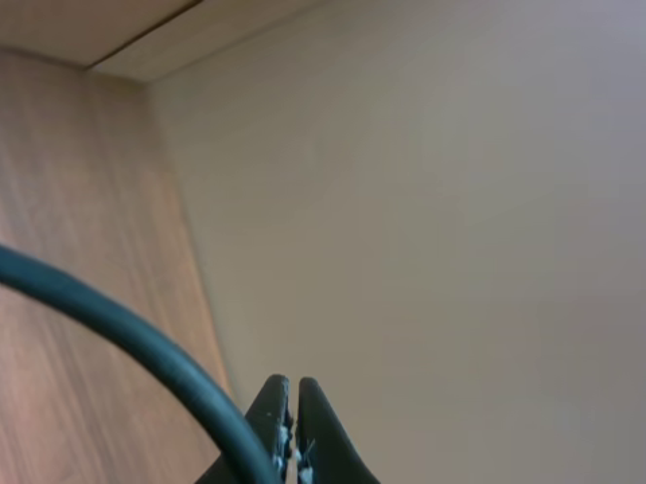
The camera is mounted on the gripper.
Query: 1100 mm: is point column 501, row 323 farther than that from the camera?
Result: no
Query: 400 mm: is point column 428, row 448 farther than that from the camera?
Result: yes
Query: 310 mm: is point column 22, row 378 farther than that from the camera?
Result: yes
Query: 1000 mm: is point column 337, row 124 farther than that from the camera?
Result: no
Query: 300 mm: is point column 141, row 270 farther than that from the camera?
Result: yes
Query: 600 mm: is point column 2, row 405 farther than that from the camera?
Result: no
